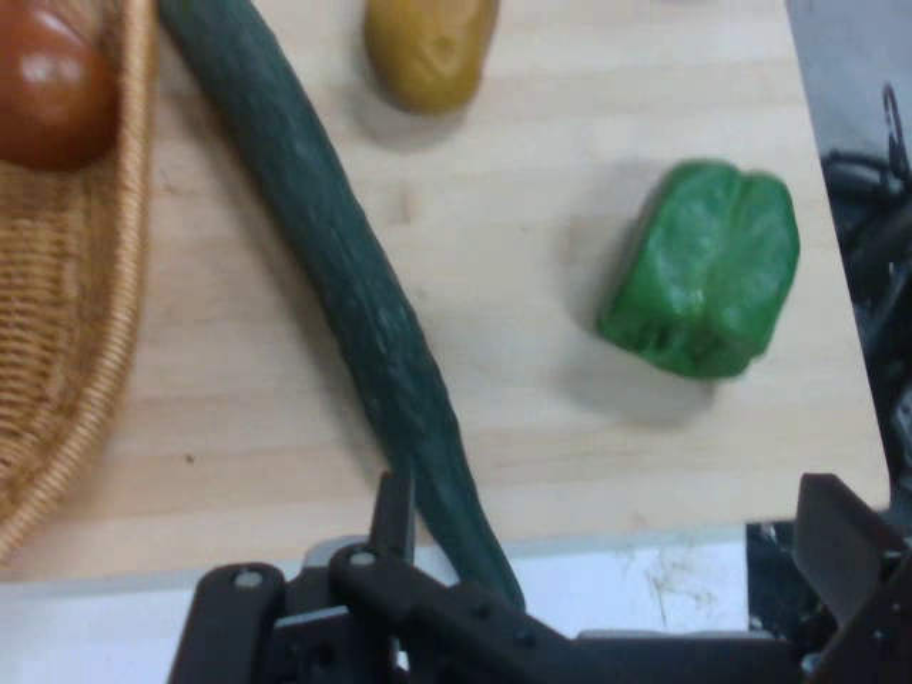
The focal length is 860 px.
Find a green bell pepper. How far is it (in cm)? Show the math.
Location: (694, 307)
Edge pixels: (666, 370), (749, 175)
Apparent size = √((749 - 666)² + (370 - 175)²) = 212 px
Physical size ≈ 8.5 cm
Depth = focal length · physical size / apparent size = 860 · 8.5 / 212 = 34.5 cm
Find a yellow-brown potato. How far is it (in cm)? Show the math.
Location: (425, 43)
Edge pixels: (369, 57), (485, 57)
Apparent size = 485 - 369 = 116 px
Physical size ≈ 5.0 cm
Depth = focal length · physical size / apparent size = 860 · 5.0 / 116 = 37.1 cm
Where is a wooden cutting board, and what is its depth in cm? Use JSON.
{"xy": [242, 456], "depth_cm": 36.2}
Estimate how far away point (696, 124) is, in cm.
41.3
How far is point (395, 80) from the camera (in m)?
0.374
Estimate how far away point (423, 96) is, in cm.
37.5
